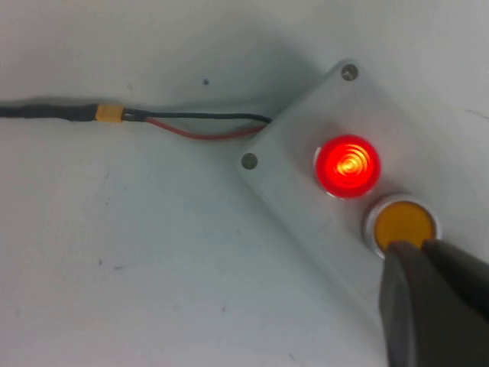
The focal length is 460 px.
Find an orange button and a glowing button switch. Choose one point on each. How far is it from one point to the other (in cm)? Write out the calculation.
Orange button: at (401, 222), depth ≈ 19.7 cm
Glowing button switch: at (349, 165), depth ≈ 19.4 cm
Difference across the image ≈ 3.3 cm
Depth difference = 19.7 - 19.4 = 0.3 cm
Distance = sqrt(difference across the image^2 + depth difference^2) = sqrt(3.3^2 + 0.3^2) = 3.3 cm
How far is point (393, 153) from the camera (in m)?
0.206
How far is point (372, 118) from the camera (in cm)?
21.0
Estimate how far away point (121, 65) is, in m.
0.291
